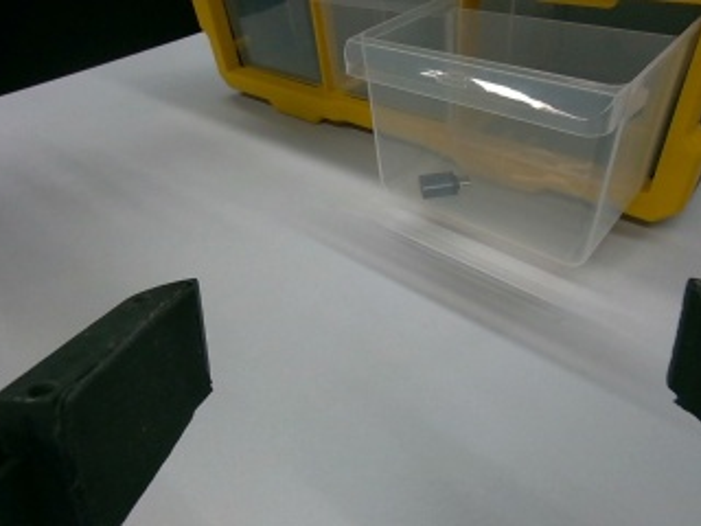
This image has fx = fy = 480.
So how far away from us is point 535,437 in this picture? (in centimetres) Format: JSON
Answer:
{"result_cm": 16}
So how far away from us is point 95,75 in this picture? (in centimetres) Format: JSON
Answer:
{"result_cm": 56}
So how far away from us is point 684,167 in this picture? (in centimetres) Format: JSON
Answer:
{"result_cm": 21}
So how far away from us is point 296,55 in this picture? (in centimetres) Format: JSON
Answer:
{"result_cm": 38}
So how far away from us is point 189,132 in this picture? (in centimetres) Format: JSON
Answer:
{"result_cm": 41}
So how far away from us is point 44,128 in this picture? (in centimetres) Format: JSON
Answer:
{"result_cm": 45}
